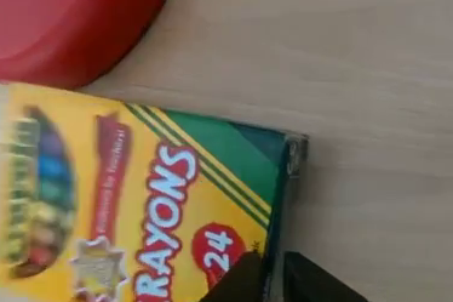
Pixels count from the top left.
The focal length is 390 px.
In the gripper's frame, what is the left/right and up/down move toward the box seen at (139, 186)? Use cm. left by 3.8 cm; up by 2.1 cm
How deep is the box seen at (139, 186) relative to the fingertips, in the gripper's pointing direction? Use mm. 9 mm
